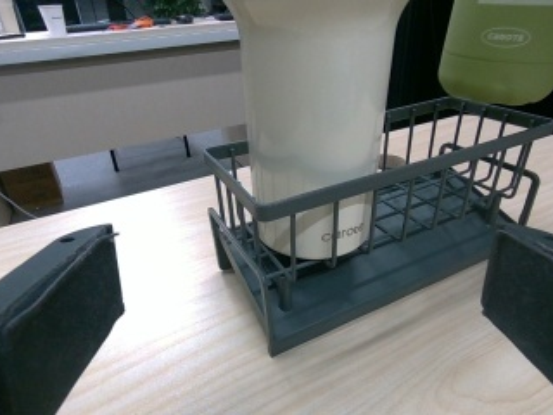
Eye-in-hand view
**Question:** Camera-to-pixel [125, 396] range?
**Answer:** 20.8 cm

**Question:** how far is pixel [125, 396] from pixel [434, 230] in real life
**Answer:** 24.5 cm

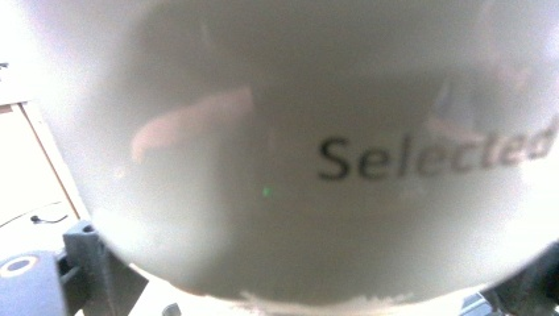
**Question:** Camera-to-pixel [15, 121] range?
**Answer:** 116.4 cm

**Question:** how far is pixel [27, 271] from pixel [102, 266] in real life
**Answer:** 1.5 cm

